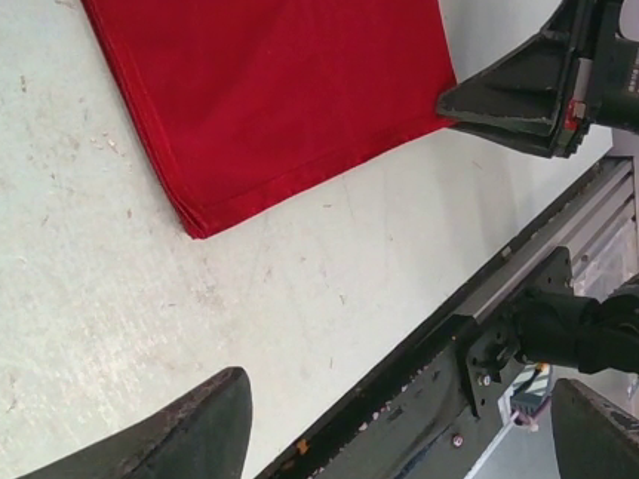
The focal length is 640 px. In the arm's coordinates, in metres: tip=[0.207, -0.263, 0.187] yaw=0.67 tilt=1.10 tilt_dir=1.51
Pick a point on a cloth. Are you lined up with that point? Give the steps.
Cloth: at (276, 52)
Going straight down, the gripper lands at: (51, 319)
Gap right in the picture ≈ 0.121 m
Gap up in the picture ≈ 0.125 m
Picture right, in the arm's axes = (cos(yaw), sin(yaw)) = (cos(0.67), sin(0.67)) = (0.784, 0.621)
Picture up, in the arm's axes = (-sin(yaw), cos(yaw)) = (-0.621, 0.784)
Move = gap right · picture right + gap up · picture up = 0.121 · (0.784, 0.621) + 0.125 · (-0.621, 0.784) = (0.017, 0.173) m
Target = tip + move = (0.207, -0.263) + (0.017, 0.173) = (0.224, -0.090) m
Length of the move = √(0.017² + 0.173²) = 0.174 m
Lined up (within 0.02 m)? 0.174 ≥ 0.02, so no
